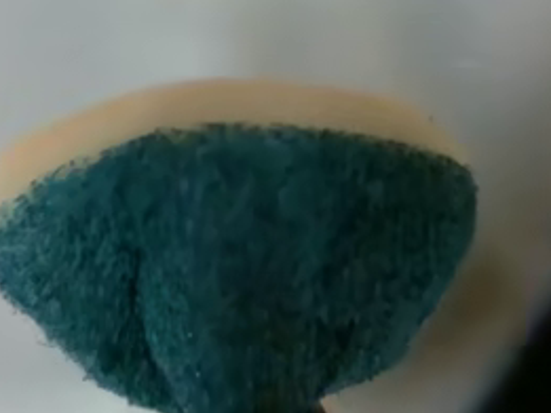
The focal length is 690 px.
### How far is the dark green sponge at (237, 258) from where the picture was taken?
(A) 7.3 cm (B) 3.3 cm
A

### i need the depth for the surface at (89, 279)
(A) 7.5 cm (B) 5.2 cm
A

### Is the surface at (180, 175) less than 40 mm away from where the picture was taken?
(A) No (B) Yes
A

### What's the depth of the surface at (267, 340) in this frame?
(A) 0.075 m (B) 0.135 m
A

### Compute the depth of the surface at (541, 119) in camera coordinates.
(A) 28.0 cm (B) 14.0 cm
B

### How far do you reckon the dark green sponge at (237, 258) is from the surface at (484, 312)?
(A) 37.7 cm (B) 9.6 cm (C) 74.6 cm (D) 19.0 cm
B

